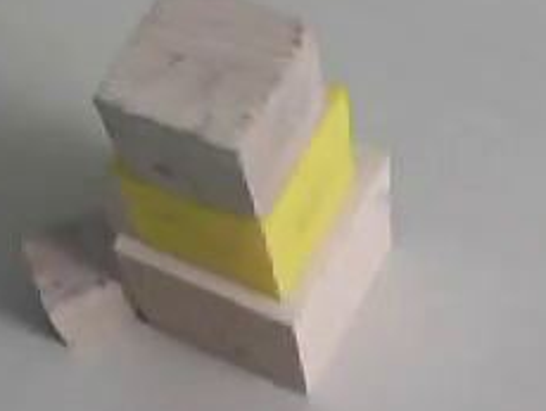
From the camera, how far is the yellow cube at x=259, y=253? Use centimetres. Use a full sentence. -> The range from the camera to the yellow cube at x=259, y=253 is 39.6 cm.
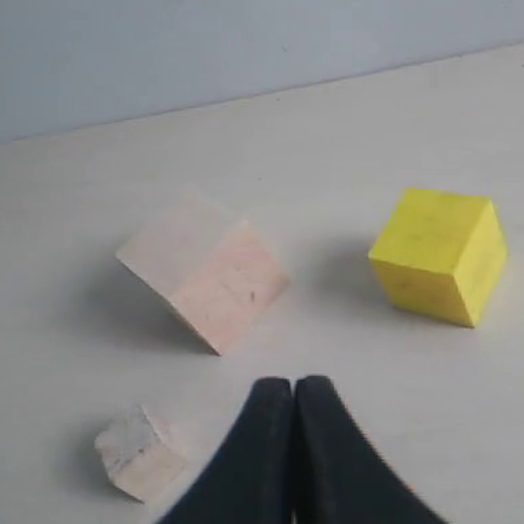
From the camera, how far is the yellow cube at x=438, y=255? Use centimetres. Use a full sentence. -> The range from the camera to the yellow cube at x=438, y=255 is 40.5 cm.
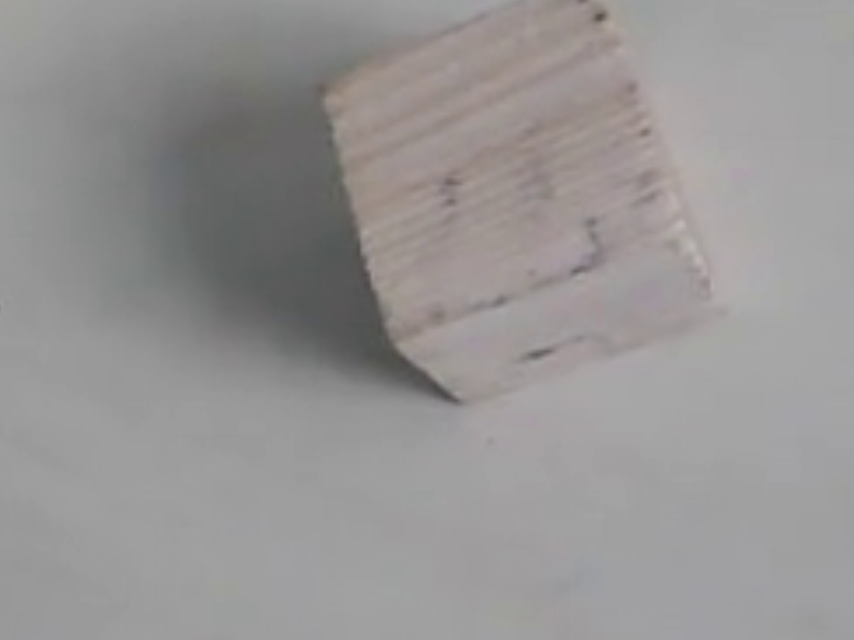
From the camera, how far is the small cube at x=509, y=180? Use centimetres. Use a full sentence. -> The range from the camera to the small cube at x=509, y=180 is 28.3 cm.
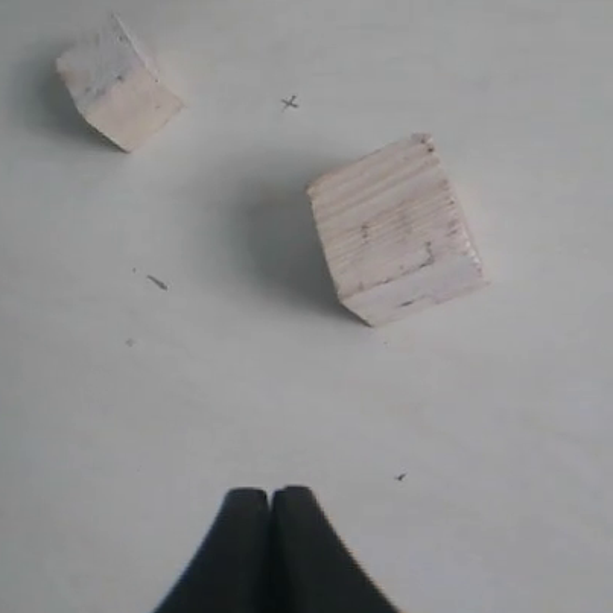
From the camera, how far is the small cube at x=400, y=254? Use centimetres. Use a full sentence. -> The range from the camera to the small cube at x=400, y=254 is 27.1 cm.
